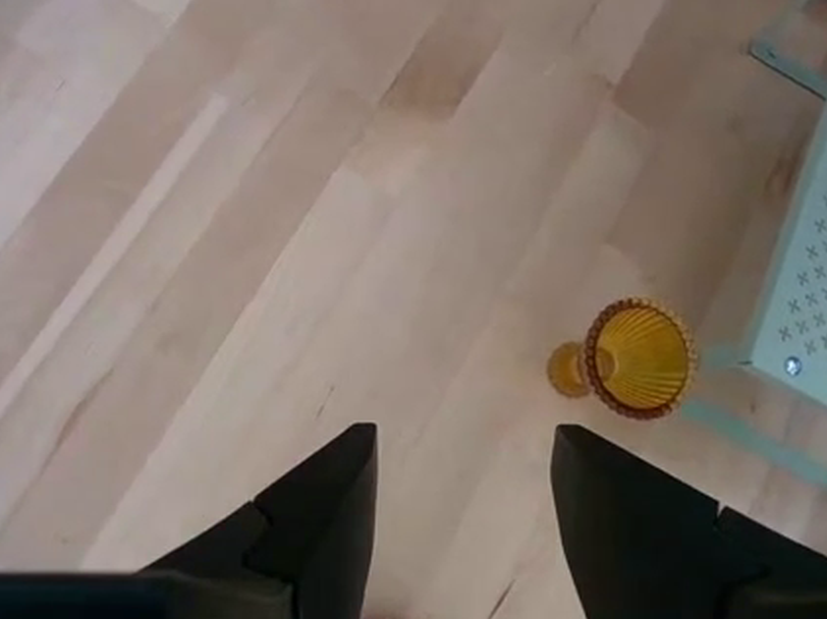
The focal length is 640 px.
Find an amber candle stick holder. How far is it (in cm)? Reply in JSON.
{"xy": [631, 362], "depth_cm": 36.4}
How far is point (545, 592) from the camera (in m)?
0.419
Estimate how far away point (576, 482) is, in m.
0.093
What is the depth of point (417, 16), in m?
0.454
